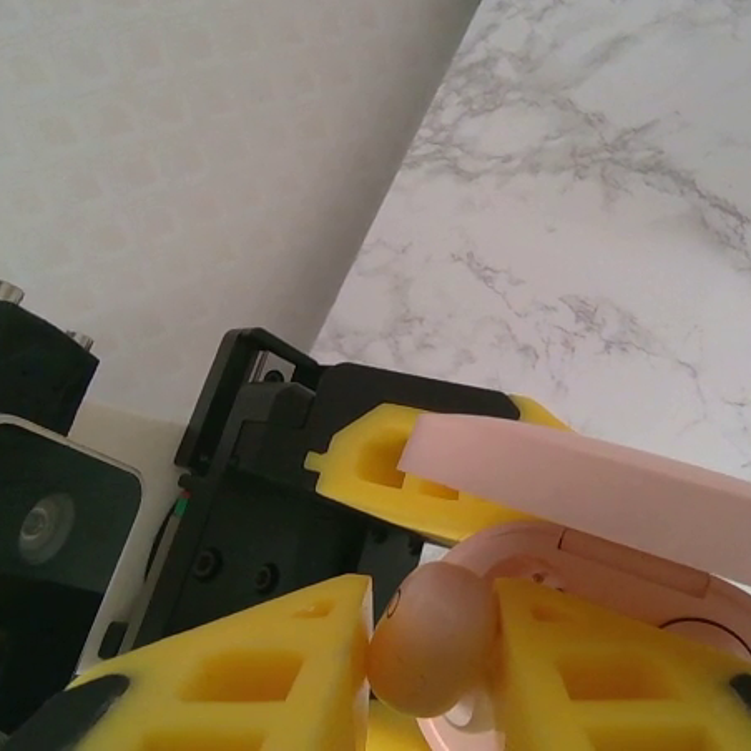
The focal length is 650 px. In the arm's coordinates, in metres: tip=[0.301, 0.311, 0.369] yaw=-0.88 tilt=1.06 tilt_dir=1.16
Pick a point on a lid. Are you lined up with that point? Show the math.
Lid: at (721, 525)
Where the gripper would land if lowered vertically: (438, 598)
Error right in the picture ≈ 0.043 m
Error up in the picture ≈ 0.005 m
Picture right, in the arm's axes = (cos(yaw), sin(yaw)) = (cos(-0.88), sin(-0.88)) = (0.637, -0.771)
Picture up, in the arm's axes = (-sin(yaw), cos(yaw)) = (0.771, 0.637)
Move = error right × picture right + error up × picture up = 0.043 × (0.637, -0.771) + 0.005 × (0.771, 0.637) = (0.031, -0.030) m
Target = tip + move = (0.301, 0.311) + (0.031, -0.030) = (0.332, 0.281) m
Length of the move = √(0.031² + (-0.030)²) = 0.043 m
Lined up (within 0.02 m)? 0.043 ≥ 0.02, so no
